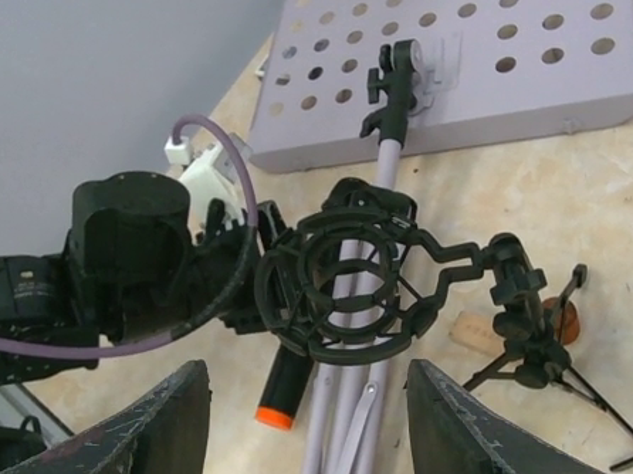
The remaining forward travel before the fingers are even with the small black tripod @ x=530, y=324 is 12.8 centimetres.
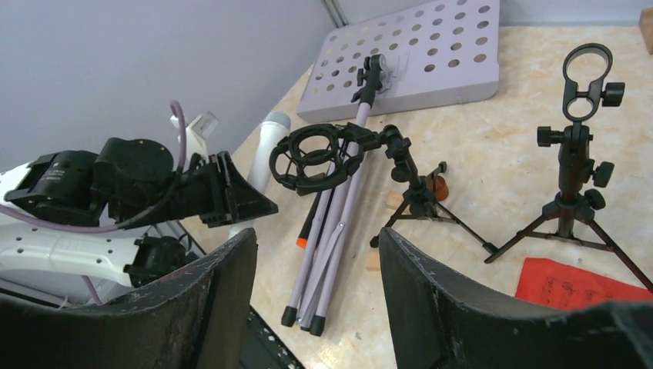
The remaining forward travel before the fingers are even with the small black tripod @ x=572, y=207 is 11.0 centimetres.
